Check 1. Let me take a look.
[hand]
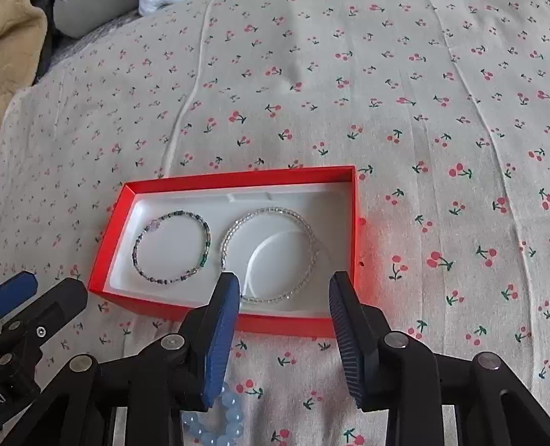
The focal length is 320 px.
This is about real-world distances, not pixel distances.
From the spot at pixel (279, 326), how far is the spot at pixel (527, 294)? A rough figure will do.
16 centimeters
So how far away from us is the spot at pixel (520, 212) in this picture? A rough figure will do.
18 centimeters
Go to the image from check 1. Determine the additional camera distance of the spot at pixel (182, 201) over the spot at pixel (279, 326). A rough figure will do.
6 centimeters
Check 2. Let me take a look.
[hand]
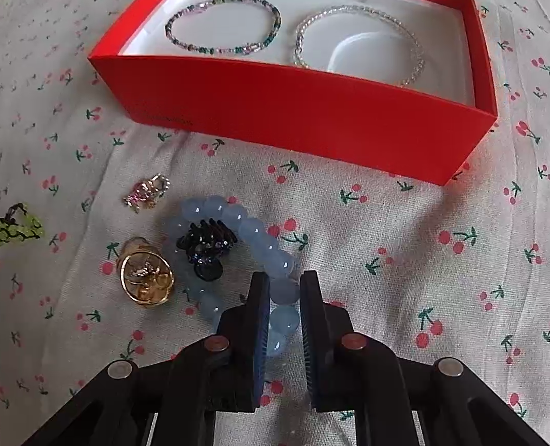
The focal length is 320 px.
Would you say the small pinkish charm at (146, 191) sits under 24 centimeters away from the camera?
yes
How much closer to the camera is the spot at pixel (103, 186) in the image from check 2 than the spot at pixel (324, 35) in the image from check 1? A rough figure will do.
15 centimeters
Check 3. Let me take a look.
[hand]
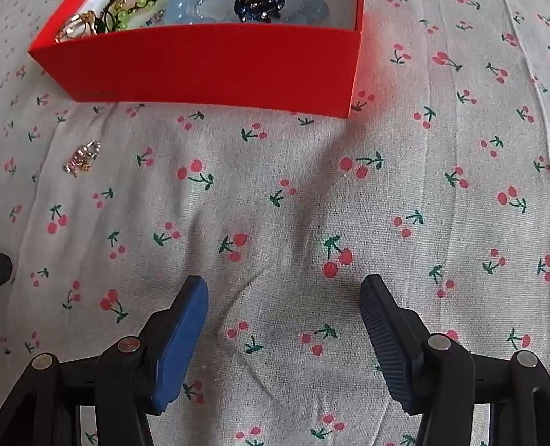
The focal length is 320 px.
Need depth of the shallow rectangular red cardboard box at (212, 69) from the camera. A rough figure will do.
13 centimeters
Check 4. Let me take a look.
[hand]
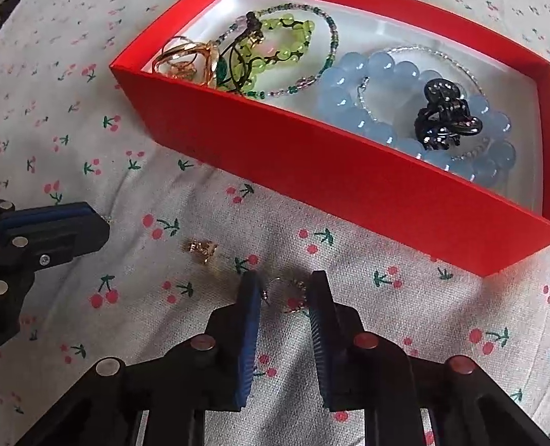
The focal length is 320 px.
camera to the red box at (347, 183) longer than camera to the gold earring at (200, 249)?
no
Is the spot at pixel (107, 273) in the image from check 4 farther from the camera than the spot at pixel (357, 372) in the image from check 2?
yes
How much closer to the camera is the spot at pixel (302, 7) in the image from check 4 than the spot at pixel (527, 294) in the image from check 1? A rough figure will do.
3 centimeters
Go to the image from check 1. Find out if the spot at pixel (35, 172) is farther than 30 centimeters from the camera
yes
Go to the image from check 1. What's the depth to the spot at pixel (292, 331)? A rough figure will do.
18 centimeters
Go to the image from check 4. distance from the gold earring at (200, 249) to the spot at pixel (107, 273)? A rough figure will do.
5 centimeters
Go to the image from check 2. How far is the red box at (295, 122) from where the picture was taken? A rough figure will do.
13 centimeters
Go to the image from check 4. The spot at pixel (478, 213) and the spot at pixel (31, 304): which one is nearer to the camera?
the spot at pixel (478, 213)
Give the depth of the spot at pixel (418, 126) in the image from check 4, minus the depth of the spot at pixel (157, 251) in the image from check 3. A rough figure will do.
-4 centimeters
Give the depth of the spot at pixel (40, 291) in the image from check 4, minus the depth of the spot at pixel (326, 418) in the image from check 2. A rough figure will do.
2 centimeters
